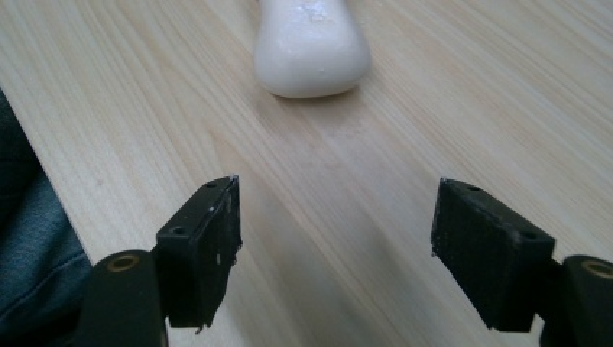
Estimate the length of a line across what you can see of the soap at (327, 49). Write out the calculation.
Physical size ~ 4.9 cm
Edge pixels: (255, 49), (369, 49)
Apparent size = 369 - 255 = 114 px
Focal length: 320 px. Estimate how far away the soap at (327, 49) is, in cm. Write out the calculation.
Distance = focal length * physical size / apparent size = 320 * 4.9 / 114 = 13.8 cm
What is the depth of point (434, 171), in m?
0.141
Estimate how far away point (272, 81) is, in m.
0.132
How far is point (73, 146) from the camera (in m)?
0.142
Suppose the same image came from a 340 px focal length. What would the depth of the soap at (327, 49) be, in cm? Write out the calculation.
Distance = focal length * physical size / apparent size = 340 * 4.9 / 114 = 14.6 cm
